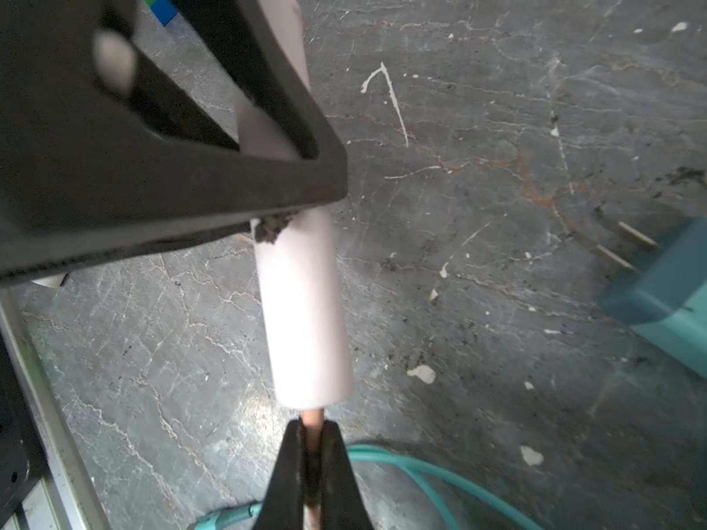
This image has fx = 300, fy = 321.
How big is the sideways gap from the hand to the teal plug block, and which way in cm? Roughly is fine.
=> 13 centimeters to the right
How far in front of the end effector tip, along its axis, is the teal plug block in cm? Roughly is fine.
=> 3 centimeters
Going by the picture from the wrist, should the gripper shift up or shift down to point at the teal plug block?
=> up
